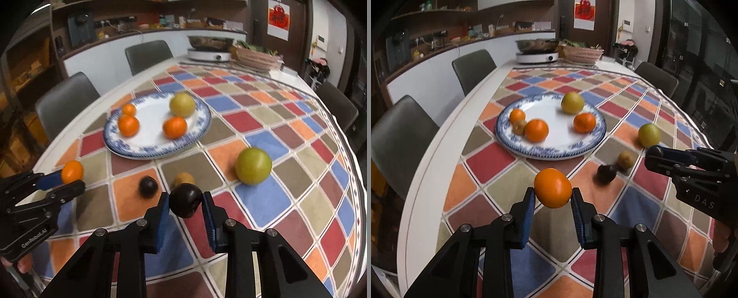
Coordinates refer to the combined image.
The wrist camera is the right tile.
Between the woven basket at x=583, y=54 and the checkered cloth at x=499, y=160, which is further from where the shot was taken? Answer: The woven basket.
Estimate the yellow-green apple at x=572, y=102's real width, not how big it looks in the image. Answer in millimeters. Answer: 47 millimeters.
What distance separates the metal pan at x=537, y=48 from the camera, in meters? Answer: 0.585 meters.
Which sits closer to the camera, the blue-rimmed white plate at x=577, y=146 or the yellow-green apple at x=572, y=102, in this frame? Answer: The blue-rimmed white plate.
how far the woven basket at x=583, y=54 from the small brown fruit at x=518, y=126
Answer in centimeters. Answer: 62.6 centimeters.
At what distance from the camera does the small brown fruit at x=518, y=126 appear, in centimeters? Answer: 23.6 centimeters.
